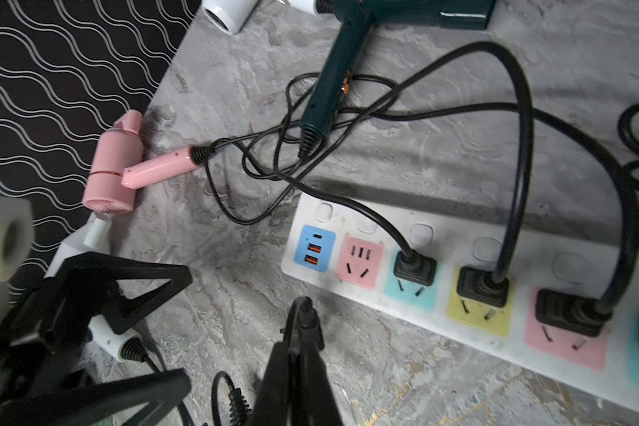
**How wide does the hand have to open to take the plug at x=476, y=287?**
0.8 in or so.

